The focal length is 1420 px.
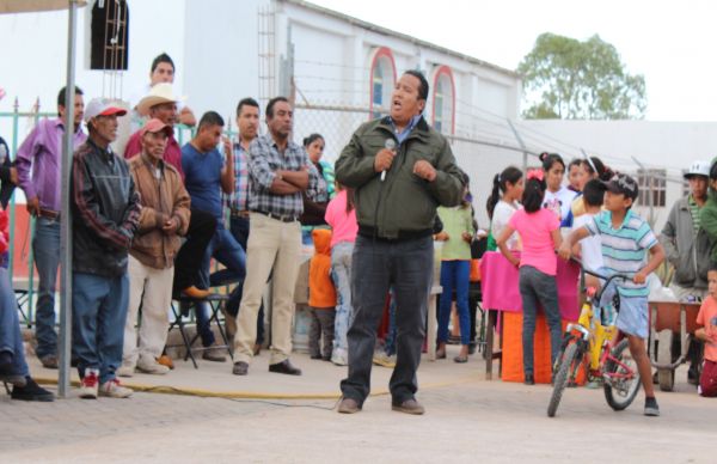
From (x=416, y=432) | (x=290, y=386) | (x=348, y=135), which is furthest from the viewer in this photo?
(x=348, y=135)

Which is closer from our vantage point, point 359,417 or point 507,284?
point 359,417

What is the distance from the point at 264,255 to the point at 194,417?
2791 millimetres

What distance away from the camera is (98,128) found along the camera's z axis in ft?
32.8

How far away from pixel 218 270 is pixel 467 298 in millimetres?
3073

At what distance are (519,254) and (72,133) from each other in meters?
5.20

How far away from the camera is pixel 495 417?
1011cm

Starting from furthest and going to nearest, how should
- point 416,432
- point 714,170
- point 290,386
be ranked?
point 714,170
point 290,386
point 416,432

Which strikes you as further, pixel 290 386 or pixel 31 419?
pixel 290 386

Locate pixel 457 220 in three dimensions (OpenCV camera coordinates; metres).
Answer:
(1.05, -0.12, 15.03)

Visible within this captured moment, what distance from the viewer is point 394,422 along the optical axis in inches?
364

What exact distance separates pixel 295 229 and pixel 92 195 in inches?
100

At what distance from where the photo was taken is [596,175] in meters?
15.1

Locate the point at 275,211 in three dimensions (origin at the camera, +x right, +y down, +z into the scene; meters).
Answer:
(-0.70, -0.18, 11.94)

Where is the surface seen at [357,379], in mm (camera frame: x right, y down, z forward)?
(-4, 1019, 9781)

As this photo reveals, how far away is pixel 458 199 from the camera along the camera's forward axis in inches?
382

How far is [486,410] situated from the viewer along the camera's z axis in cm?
1062

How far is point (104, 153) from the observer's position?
10102mm

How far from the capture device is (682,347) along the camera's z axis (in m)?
13.1

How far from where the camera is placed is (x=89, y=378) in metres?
9.94

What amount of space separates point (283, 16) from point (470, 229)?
59.7 ft

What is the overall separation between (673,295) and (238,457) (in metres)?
7.37

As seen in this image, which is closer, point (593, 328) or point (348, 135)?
point (593, 328)
